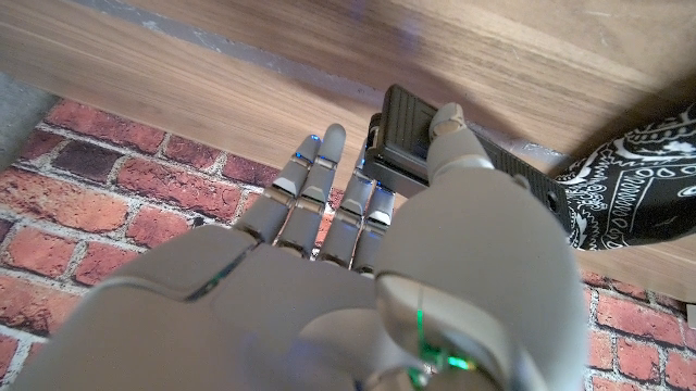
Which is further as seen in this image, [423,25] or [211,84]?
[211,84]

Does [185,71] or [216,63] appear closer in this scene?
[216,63]

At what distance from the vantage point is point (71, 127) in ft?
1.34

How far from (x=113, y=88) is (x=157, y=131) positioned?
10.7 centimetres

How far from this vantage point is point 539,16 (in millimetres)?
118

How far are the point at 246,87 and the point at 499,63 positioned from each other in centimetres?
21.8

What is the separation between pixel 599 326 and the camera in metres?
0.46

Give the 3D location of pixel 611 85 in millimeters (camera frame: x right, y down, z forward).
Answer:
(149, -63, 139)

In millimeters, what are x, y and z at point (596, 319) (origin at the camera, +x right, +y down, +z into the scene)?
(462, 204, 458)

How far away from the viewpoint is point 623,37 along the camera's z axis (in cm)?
11.7

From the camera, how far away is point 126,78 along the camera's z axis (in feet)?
0.95

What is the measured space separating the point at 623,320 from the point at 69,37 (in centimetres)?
91.3

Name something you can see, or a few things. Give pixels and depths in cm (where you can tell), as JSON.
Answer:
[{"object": "stapler", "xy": [405, 130]}, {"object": "bandana", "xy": [636, 196], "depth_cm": 19.0}]

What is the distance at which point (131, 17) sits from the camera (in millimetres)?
197

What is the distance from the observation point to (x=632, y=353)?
1.477 ft

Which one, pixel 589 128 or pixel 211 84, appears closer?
pixel 589 128

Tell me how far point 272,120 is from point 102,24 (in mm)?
155

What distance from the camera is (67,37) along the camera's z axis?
9.71 inches
